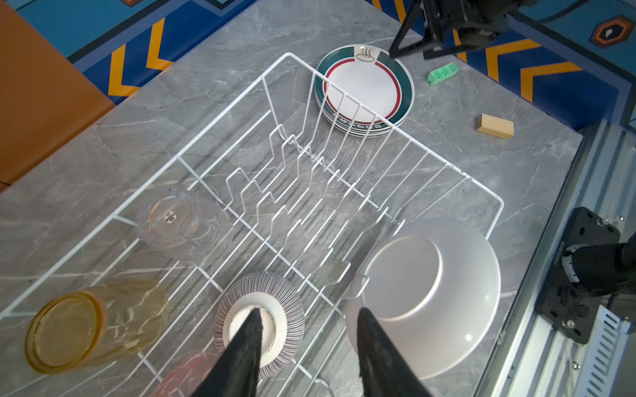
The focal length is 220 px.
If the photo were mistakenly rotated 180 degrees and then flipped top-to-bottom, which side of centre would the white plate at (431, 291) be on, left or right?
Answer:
left
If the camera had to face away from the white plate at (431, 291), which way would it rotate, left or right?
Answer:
left
